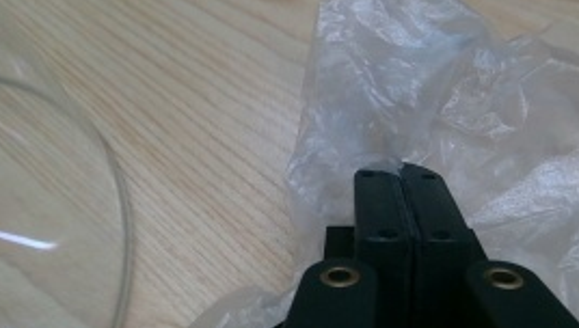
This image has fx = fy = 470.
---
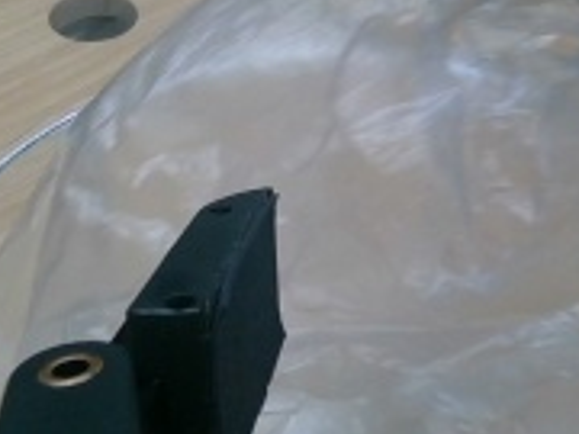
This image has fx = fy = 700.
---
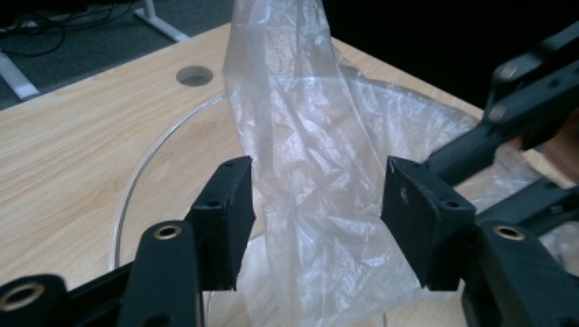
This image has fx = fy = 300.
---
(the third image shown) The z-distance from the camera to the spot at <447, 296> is 10 inches.
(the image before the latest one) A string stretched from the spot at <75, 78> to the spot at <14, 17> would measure 3 inches.
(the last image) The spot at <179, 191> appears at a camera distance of 11 inches.
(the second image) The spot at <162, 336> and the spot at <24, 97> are 13 inches apart.
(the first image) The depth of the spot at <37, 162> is 6 inches.
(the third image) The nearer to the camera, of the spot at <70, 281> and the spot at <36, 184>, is the spot at <70, 281>.
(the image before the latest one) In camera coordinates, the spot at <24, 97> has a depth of 15 inches.
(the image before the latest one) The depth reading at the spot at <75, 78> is 15 inches.
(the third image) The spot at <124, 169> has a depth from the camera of 12 inches.
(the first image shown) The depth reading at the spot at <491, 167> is 4 inches.
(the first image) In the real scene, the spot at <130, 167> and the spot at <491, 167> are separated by 4 inches, point to point.
